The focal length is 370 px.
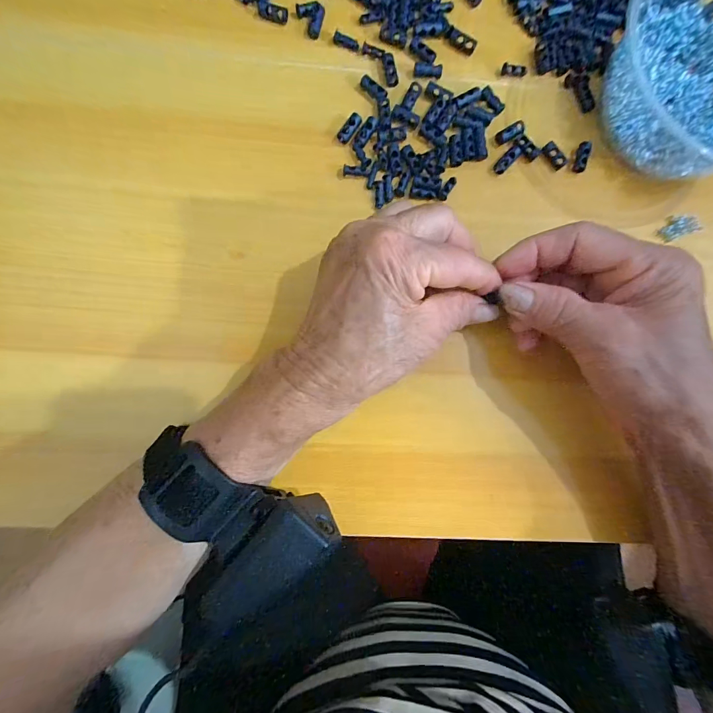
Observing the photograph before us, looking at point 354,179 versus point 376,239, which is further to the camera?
point 354,179

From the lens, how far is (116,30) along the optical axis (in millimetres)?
235

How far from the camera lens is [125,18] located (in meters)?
0.23

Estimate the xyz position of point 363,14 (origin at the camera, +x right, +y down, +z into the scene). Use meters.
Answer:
(0.005, -0.222, 0.240)

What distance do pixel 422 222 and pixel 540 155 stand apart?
12.8cm

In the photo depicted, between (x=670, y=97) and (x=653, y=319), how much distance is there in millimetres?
168

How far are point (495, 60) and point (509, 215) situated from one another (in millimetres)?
108

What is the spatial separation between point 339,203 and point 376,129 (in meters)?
0.05

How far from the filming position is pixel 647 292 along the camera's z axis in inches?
6.75

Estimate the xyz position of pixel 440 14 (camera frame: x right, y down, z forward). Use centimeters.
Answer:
(5.5, -22.5, 24.3)

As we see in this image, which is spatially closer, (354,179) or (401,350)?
(401,350)

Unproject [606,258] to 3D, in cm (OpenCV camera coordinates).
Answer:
(12.2, -4.8, 18.0)

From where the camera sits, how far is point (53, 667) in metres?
0.16

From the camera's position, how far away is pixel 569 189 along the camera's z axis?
249 millimetres

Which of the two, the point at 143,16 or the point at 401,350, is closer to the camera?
the point at 401,350

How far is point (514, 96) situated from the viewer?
249 mm

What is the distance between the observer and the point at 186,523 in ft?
0.55

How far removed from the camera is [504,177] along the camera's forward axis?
244 mm

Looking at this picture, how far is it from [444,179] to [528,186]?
0.193 ft

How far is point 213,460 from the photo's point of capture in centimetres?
17.1

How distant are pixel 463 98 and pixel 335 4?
0.11 m
